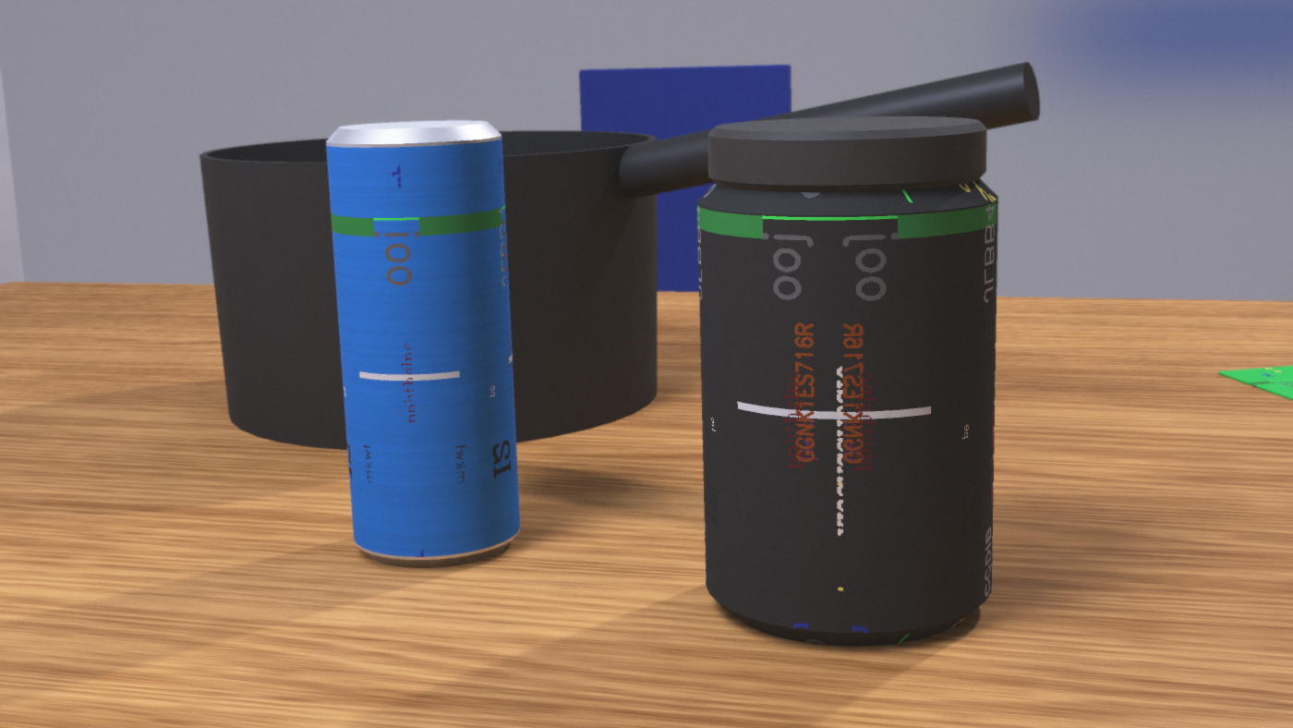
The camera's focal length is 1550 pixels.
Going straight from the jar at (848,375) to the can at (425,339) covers 138 millimeters.
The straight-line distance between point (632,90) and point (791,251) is 3340 millimeters.
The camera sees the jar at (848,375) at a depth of 387 millimeters.
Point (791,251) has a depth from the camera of 384 millimeters.
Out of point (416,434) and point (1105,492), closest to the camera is point (416,434).
